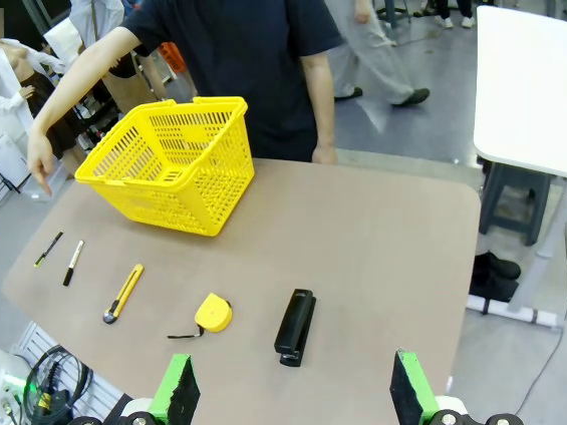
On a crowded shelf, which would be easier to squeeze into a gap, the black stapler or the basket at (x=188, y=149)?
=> The black stapler.
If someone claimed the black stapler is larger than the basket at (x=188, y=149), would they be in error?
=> Yes.
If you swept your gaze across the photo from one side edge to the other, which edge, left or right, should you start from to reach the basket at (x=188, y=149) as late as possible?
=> Right.
